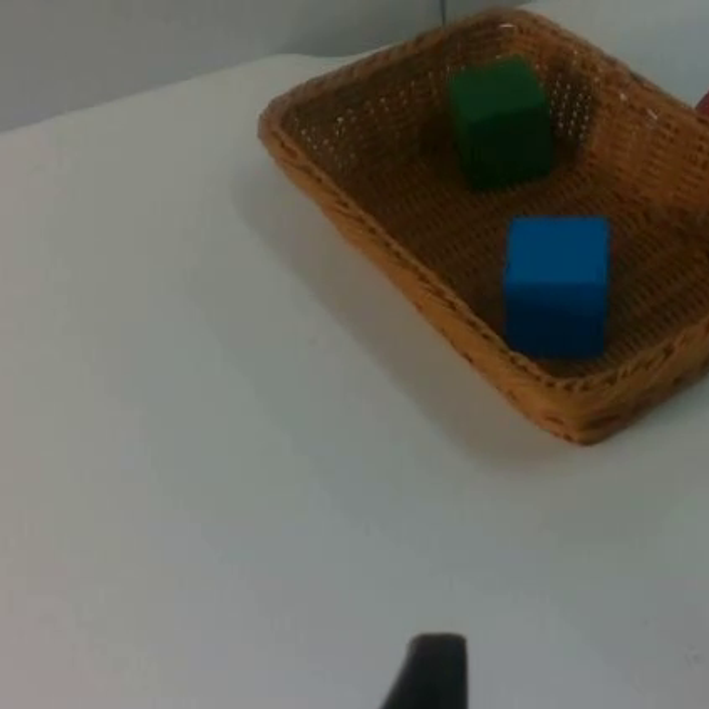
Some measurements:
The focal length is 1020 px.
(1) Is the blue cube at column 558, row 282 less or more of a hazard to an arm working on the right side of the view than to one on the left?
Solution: More
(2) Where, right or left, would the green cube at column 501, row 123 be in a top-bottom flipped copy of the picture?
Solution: Right
